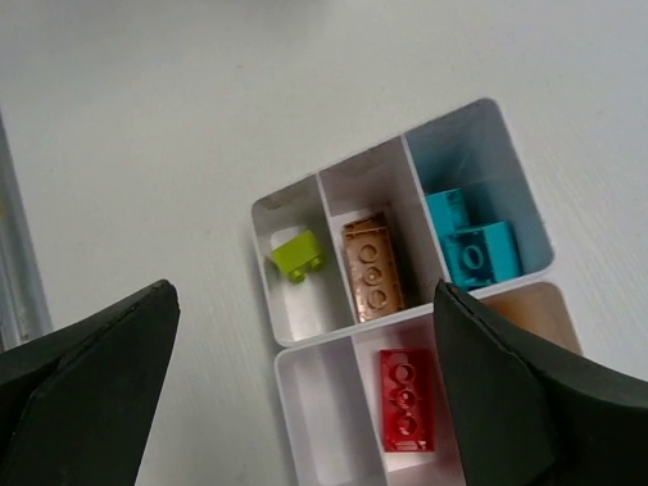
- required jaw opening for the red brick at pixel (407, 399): 3 centimeters.
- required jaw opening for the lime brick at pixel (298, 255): 3 centimeters.
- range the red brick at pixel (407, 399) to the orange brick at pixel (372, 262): 9 centimeters.
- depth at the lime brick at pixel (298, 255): 34 centimeters.
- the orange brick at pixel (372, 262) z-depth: 35 centimeters.
